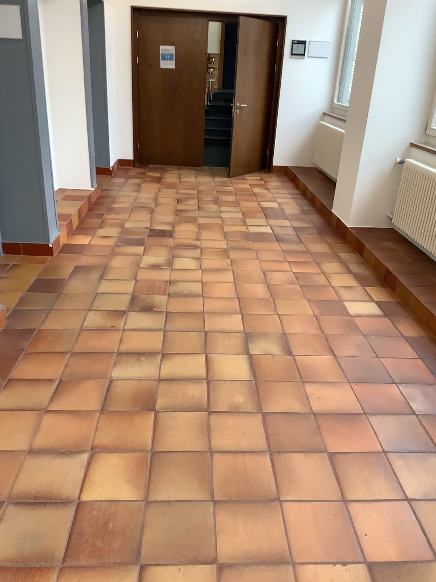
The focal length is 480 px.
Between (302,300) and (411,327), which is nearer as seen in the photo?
(411,327)

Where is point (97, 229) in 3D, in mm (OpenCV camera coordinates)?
(-1137, -523, 4602)

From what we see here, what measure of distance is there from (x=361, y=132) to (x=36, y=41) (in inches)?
110

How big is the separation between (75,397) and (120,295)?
1.14 m

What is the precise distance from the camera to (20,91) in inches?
138

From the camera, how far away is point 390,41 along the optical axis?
4082mm

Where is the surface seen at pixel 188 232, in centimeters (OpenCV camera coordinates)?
(-28, -51, 468)

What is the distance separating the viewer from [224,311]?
3.22 m

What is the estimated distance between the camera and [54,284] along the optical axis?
3.44 metres

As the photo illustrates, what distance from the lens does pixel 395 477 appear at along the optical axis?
6.39ft

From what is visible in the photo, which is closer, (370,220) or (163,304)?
(163,304)

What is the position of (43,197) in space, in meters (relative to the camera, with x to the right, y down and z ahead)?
(-1.38, -0.69, 3.84)

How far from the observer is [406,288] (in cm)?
352

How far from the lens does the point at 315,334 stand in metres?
3.01

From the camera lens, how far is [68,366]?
2.54m

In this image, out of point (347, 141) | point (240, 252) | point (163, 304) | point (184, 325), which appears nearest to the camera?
point (184, 325)

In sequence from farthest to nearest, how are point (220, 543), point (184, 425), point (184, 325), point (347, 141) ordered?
point (347, 141), point (184, 325), point (184, 425), point (220, 543)

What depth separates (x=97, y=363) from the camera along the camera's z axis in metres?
2.57

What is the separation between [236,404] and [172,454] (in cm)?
44

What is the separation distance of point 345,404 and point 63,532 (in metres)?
1.39

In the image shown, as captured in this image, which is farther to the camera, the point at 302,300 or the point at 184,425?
the point at 302,300

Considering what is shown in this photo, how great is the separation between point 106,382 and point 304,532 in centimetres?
119

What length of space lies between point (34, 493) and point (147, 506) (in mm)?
422
